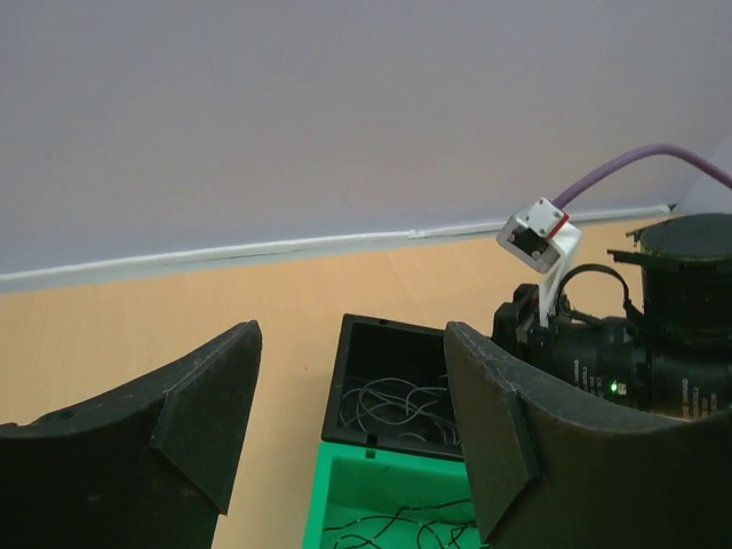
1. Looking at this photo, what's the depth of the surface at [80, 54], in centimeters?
That's 36.4 cm.
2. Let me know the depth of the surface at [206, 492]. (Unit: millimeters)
100 mm from the camera.
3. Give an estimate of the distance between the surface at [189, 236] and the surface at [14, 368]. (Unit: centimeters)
Approximately 21.2 cm.
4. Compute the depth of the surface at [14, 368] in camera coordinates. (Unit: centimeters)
38.9 cm or so.
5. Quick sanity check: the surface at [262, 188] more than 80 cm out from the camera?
No
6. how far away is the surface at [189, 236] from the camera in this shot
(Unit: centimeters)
Somewhere near 52.3 cm.
